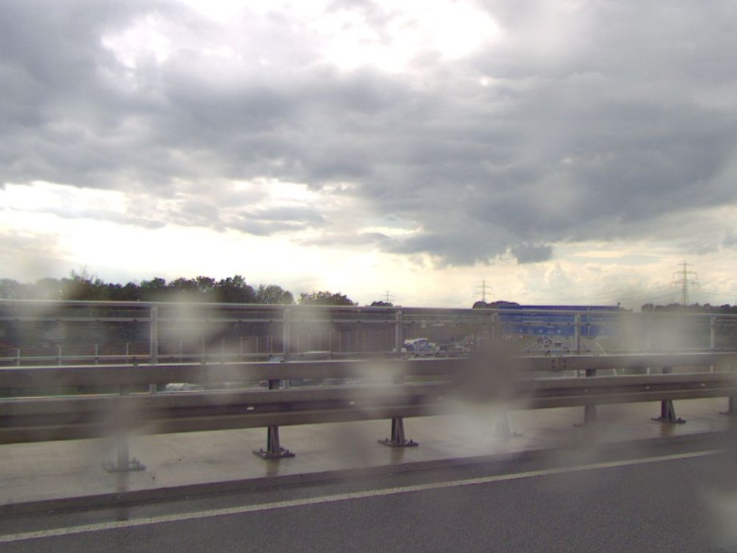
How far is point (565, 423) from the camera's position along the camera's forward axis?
846cm

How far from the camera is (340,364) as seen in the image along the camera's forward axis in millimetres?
7243

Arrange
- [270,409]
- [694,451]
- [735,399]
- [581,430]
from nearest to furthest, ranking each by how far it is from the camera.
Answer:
1. [270,409]
2. [694,451]
3. [581,430]
4. [735,399]

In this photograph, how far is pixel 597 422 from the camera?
8.64 metres

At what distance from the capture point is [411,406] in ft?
24.2

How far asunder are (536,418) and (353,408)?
2958 mm

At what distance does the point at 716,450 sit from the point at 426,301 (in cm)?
506

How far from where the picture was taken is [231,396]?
6417mm

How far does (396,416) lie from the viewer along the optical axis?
7.63m

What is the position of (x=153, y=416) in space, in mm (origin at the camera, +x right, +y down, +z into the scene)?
(-1732, 1084, 6127)

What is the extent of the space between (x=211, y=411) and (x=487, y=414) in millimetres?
3778

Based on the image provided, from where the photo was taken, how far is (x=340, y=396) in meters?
7.02

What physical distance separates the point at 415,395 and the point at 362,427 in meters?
0.66

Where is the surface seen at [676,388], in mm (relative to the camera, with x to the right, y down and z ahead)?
(3766, 1318, 9182)

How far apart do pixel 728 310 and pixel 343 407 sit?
36.1 feet

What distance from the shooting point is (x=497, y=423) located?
8.22 metres

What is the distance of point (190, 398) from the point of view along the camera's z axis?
6.28 metres

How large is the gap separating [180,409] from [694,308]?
11648 millimetres

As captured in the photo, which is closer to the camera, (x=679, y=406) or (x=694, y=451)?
(x=694, y=451)

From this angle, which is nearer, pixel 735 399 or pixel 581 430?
pixel 581 430

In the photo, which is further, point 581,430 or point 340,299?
point 340,299

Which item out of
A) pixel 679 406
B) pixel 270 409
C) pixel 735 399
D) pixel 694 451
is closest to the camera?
pixel 270 409

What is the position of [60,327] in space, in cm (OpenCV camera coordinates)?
(-367, 59, 910)
